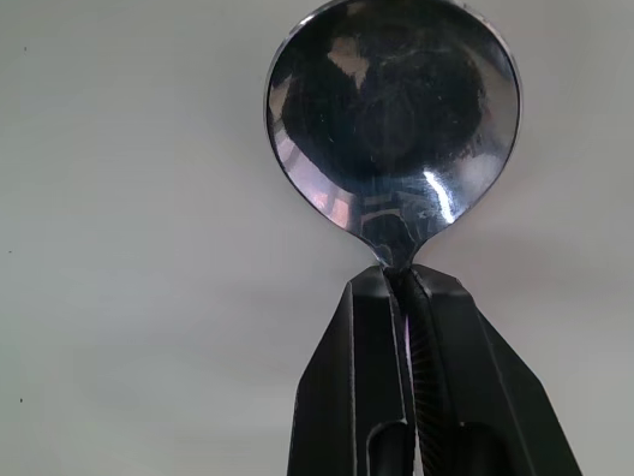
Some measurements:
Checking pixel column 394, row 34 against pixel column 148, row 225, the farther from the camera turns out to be pixel column 148, row 225.
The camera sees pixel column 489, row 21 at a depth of 9.0cm.
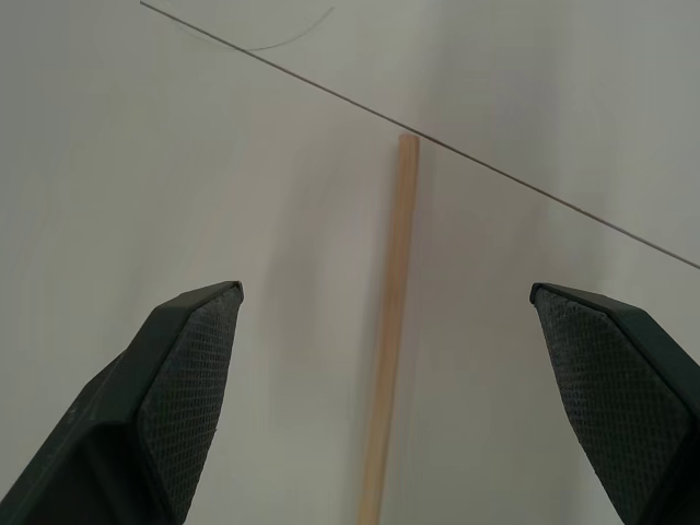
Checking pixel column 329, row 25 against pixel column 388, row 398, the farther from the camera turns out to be pixel column 329, row 25.
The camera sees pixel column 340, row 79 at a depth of 16.1cm.
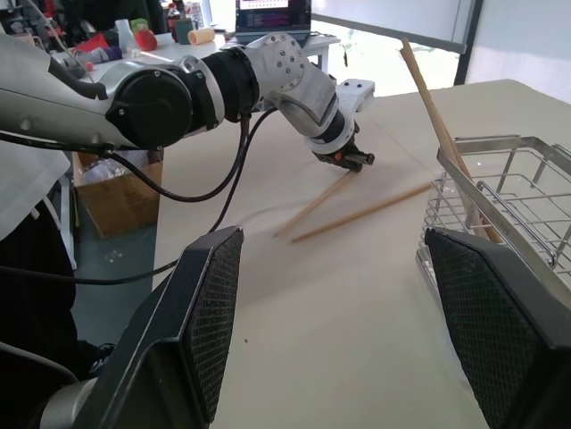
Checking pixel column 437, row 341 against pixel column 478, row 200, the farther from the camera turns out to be pixel column 437, row 341.
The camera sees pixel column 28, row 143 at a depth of 24.5cm.
